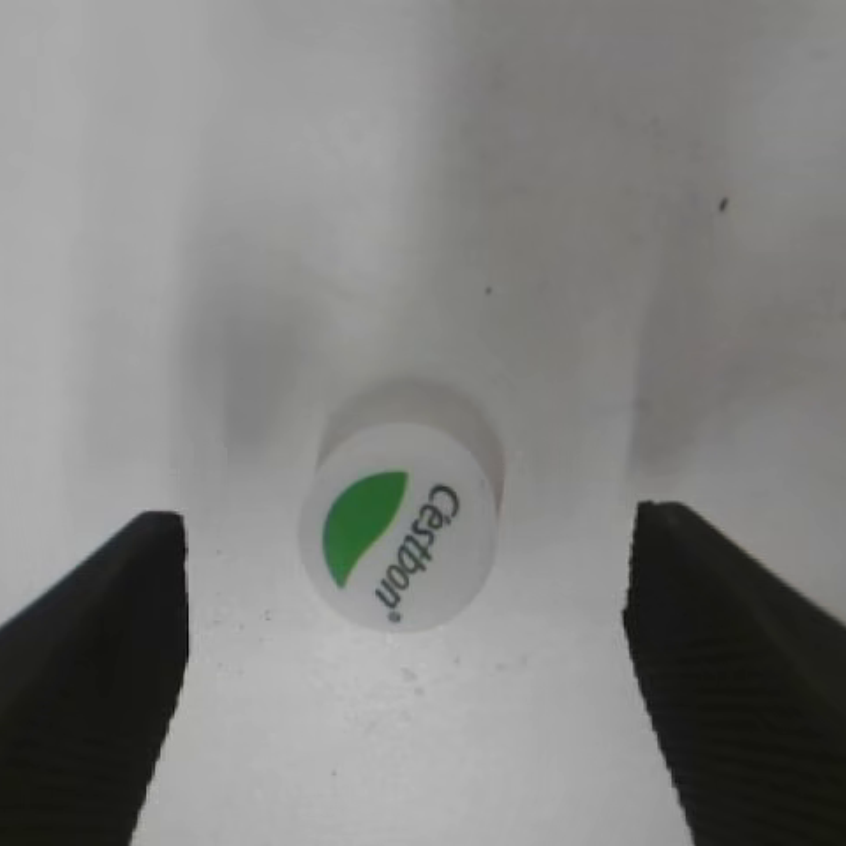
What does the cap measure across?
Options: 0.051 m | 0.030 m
0.030 m
